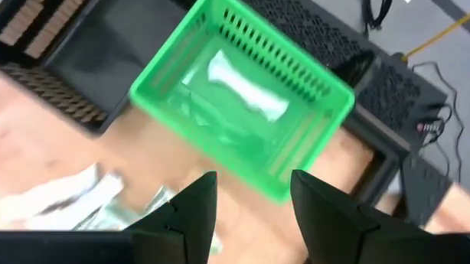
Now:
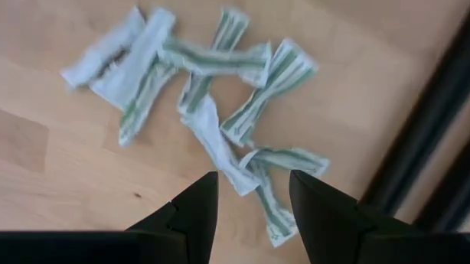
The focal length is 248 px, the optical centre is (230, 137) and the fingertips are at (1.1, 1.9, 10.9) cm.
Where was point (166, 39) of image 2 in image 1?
[110, 201]
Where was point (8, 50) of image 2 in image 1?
out of view
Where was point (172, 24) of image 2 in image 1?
[118, 192]
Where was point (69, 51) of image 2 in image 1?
[20, 183]
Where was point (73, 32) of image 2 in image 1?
[30, 168]
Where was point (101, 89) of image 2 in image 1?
[37, 225]
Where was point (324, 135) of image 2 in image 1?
out of view
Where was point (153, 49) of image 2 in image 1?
[97, 204]
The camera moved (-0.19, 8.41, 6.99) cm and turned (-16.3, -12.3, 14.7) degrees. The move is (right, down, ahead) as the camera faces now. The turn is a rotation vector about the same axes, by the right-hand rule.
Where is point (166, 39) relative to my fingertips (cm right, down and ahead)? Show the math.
In image 1: (110, 201)
Lens distortion: small
With the camera's turn undone = (110, 201) rotated by (16.3, 12.3, -14.7) degrees = (183, 146)
Disparity in y = 146 - 39 = 107 px
Pixels from centre = 146 - 137 = 9 px
Depth = (focal length · move down - pixels from centre · move ahead) / disparity = (248 · 8.41 - 9 · 6.99) / 107 = (2085.68 - 62.91) / 107 = 2022.77 / 107 = 18.9 cm
Right of the camera = (x - centre x) · depth / focal length = (166 - 230) · 18.9 / 248 = -4.9 cm
Down from the camera = (y - centre y) · depth / focal length = (39 - 137) · 18.9 / 248 = -7.5 cm
From the fingertips = (right, down, depth) - fingertips = (-4.9, -7.5, 18.9) - (1.1, 1.9, 10.9) = (-6.0, -9.4, 8.0) cm
Between the fingers? no
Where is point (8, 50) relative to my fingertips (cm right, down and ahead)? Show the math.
In image 1: out of view, so can't triangulate
Depth ≈ 20.2 cm
Right of the camera ≈ -18.3 cm
Down from the camera ≈ -7.2 cm
From the fingertips = (right, down, depth) - fingertips = (-18.3, -7.2, 20.2) - (1.1, 1.9, 10.9) = (-19.4, -9.1, 9.3) cm
Between the fingers? no
